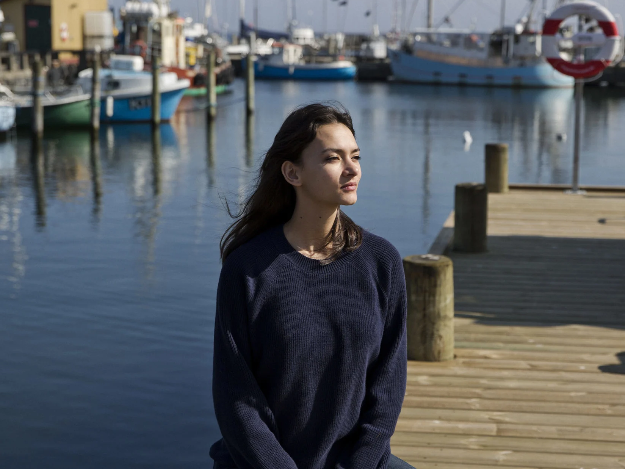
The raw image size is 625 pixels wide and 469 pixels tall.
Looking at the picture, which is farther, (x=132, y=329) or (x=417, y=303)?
(x=132, y=329)

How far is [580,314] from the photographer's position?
7042mm

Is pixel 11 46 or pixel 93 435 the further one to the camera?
pixel 11 46

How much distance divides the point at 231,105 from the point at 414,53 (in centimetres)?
2442

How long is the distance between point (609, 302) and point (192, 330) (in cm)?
469

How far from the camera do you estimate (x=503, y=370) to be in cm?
580

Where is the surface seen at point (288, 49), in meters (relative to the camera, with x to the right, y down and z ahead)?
(-1.72, -13.41, 72.53)

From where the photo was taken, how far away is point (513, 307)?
725cm

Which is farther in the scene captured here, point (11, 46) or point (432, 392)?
point (11, 46)

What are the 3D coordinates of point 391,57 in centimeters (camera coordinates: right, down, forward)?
(562, -1253, 7058)

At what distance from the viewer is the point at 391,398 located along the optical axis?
2671 mm

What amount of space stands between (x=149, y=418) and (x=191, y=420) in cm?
35

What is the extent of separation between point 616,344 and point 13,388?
5236 millimetres

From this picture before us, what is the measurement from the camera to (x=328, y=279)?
2.62 m

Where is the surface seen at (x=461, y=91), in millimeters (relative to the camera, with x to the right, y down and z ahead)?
(9366, -8941, 62208)

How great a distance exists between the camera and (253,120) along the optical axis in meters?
39.5

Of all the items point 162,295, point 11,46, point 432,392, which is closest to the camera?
point 432,392

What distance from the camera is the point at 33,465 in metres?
7.19

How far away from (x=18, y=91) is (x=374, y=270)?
3453 centimetres

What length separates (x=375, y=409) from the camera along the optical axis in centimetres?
263

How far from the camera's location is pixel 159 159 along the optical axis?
26798 millimetres

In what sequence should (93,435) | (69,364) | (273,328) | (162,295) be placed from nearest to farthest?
(273,328) < (93,435) < (69,364) < (162,295)

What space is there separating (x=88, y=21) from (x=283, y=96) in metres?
13.2
